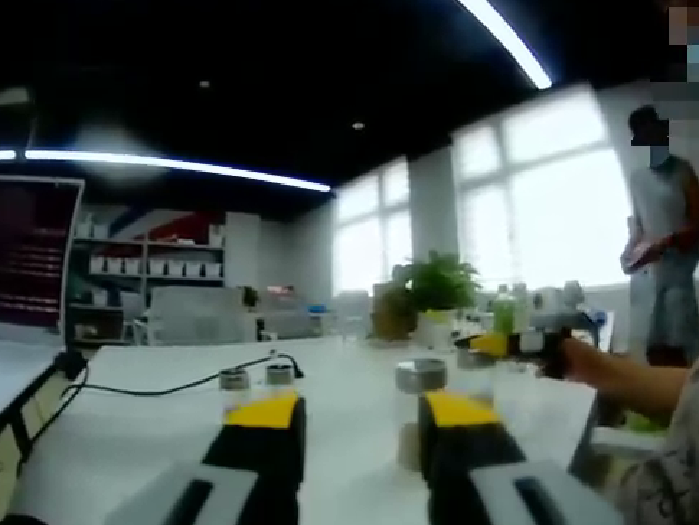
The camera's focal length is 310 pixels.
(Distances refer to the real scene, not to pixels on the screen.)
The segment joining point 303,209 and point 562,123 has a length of 459.0 cm.
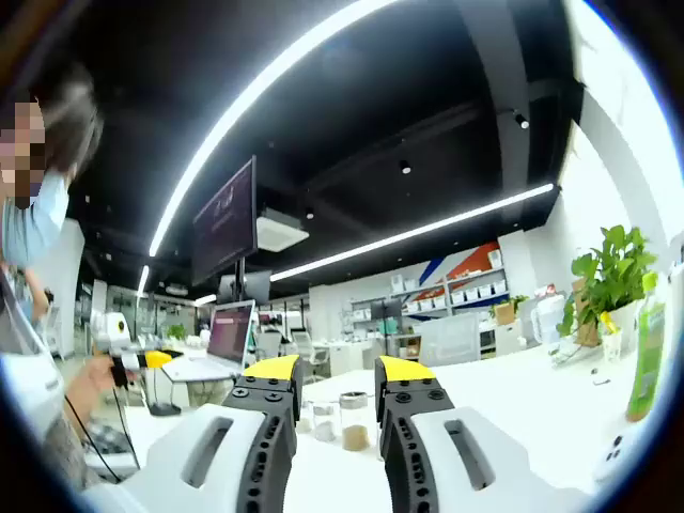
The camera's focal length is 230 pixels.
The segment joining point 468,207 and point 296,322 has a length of 467.2 cm.
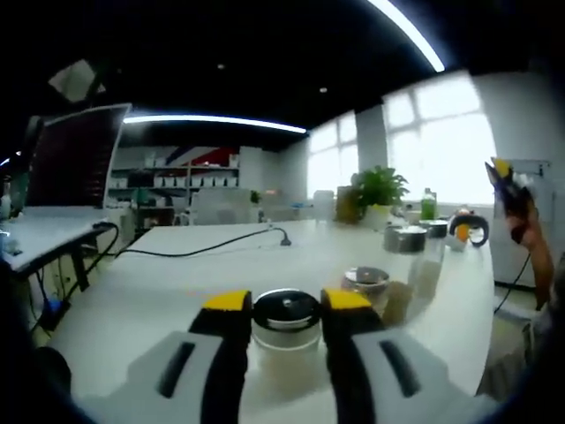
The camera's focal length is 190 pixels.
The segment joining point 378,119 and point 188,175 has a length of 468.8 cm.
